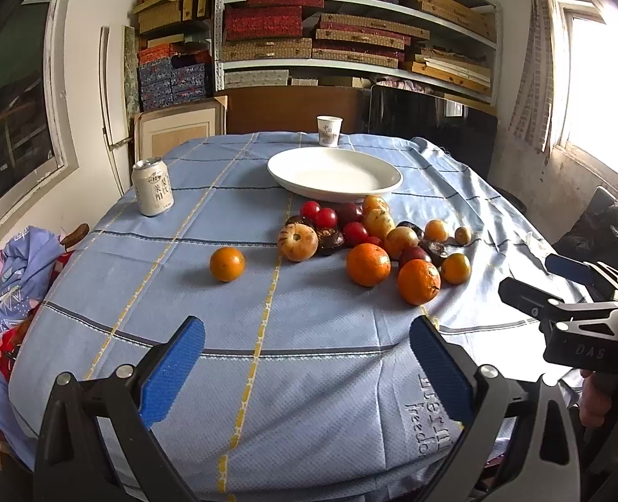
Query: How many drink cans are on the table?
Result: There is one drink can on the table.
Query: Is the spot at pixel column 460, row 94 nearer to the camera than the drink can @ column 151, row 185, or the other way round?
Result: The closer one is the drink can @ column 151, row 185.
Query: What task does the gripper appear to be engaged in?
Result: The gripper appears to be picking up or sorting fruit on a table.
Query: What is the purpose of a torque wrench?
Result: A torque wrench is used to tighten a fastener to a specified torque.
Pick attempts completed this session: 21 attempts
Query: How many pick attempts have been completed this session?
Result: 21 attempts
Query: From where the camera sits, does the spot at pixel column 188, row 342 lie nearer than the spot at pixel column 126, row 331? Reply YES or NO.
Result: YES
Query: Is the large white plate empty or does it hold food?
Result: The large white plate is empty.
